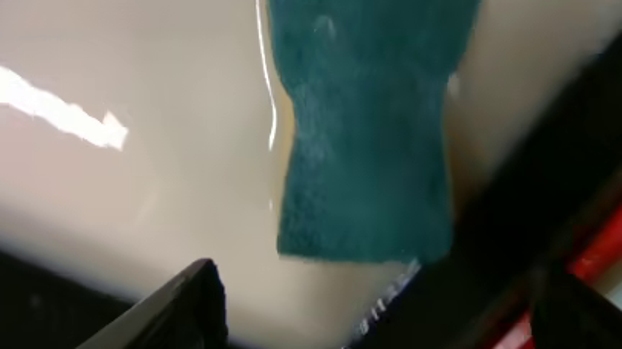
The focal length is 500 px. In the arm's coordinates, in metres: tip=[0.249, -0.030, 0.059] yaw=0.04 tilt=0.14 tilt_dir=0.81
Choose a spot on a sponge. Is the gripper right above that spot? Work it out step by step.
Sponge: at (369, 100)
Spot straight below the gripper: (358, 172)
Gap right in the picture ≈ 0.004 m
Gap up in the picture ≈ 0.021 m
Picture right, in the arm's axes = (cos(yaw), sin(yaw)) = (cos(0.04), sin(0.04)) = (0.999, 0.040)
Picture up, in the arm's axes = (-sin(yaw), cos(yaw)) = (-0.040, 0.999)
Move = gap right × picture right + gap up × picture up = 0.004 × (0.999, 0.040) + 0.021 × (-0.040, 0.999) = (0.003, 0.021) m
Goal = tip + move = (0.249, -0.030) + (0.003, 0.021) = (0.252, -0.009) m
Distance to move = √(0.003² + 0.021²) = 0.021 m
Lined up (within 0.02 m)? 0.021 ≥ 0.02, so no
